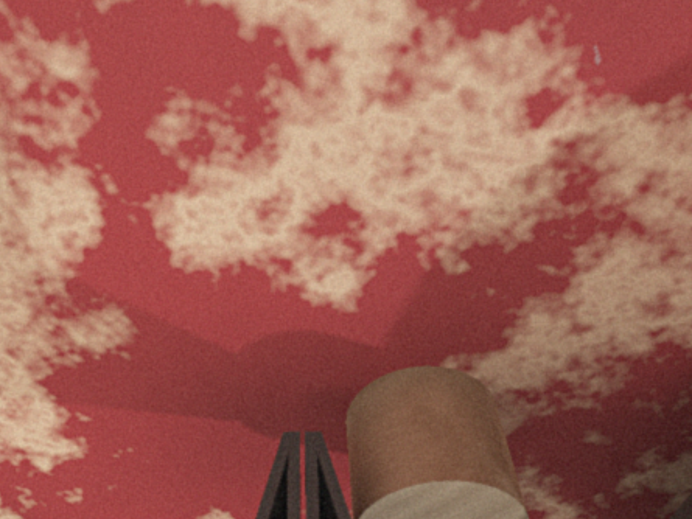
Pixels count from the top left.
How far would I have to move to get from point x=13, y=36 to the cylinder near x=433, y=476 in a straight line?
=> approx 9.3 cm
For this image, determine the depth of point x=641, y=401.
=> The depth is 14.7 cm.
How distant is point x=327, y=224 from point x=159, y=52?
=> Around 3.8 cm, point to point.
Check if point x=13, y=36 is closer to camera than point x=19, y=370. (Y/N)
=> Y.
